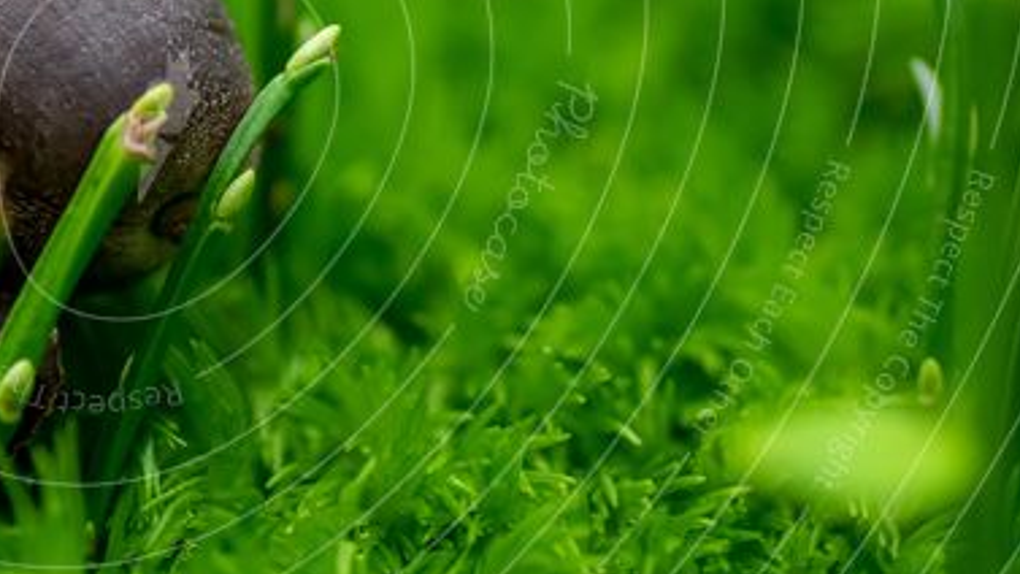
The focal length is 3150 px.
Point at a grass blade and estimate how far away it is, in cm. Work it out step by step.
Location: (212, 226)
Endpoints: (104, 480), (331, 25)
Size in pixels = sqrt((331 - 104)^2 + (480 - 25)^2) = 508 px
Physical size: about 2.0 cm
Depth = focal length * physical size / size in pixels = 3150 * 2.0 / 508 = 12.4 cm
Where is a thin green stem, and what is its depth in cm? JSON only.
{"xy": [1015, 391], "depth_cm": 12.1}
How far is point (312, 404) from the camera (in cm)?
13.2
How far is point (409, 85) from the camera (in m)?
0.157
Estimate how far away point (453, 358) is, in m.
0.137
